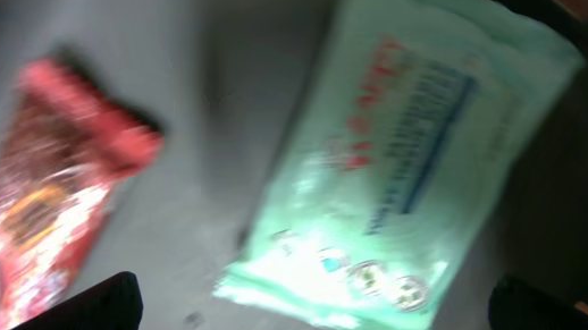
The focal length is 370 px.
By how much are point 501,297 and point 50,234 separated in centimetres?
15.1

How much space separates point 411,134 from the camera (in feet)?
0.398

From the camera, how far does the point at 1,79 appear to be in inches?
5.42

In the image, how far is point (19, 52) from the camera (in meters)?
0.136

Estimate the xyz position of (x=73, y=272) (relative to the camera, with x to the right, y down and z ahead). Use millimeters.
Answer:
(-88, 43, 150)

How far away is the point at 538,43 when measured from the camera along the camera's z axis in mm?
116

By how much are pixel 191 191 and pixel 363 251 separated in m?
0.072

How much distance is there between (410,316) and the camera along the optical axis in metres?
0.138

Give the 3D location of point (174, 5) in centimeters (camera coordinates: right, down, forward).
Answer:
(-4.4, -5.8, 13.6)

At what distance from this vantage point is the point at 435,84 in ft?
0.387

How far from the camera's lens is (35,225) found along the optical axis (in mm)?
140

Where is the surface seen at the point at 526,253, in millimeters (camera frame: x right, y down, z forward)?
(92, 35, 141)

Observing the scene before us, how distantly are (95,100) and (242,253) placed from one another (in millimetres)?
80

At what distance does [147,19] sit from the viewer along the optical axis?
137mm

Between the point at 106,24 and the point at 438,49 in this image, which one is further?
the point at 106,24

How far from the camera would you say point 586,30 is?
4.63 inches

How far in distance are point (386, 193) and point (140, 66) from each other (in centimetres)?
10.2

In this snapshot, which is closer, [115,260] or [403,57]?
[403,57]

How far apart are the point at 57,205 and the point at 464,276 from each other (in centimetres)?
15.9

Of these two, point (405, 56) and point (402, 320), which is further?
point (402, 320)

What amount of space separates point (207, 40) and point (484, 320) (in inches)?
6.23
